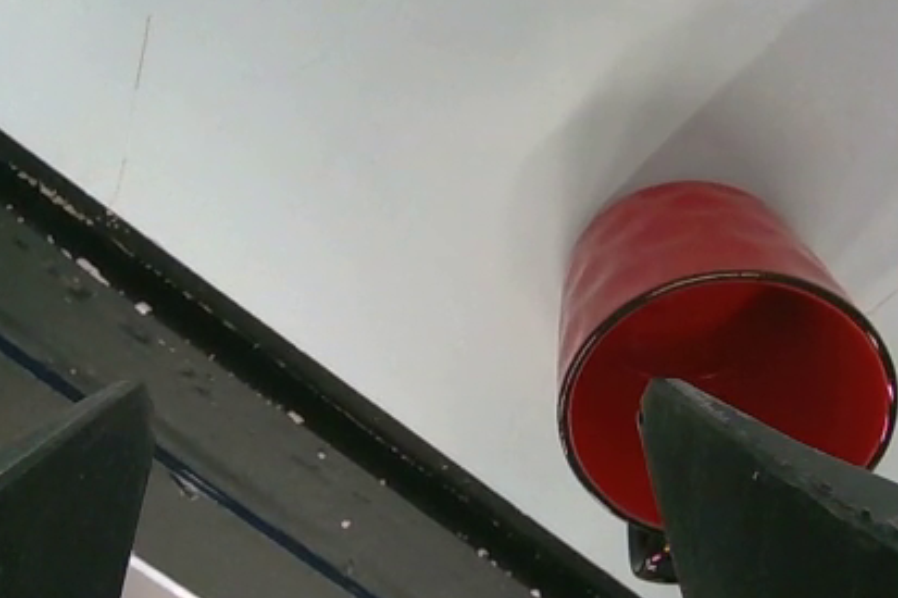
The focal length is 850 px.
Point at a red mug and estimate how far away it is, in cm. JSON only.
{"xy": [659, 279], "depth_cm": 21.9}
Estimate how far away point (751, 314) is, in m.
0.297
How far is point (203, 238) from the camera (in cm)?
32.3
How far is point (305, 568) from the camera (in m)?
0.390
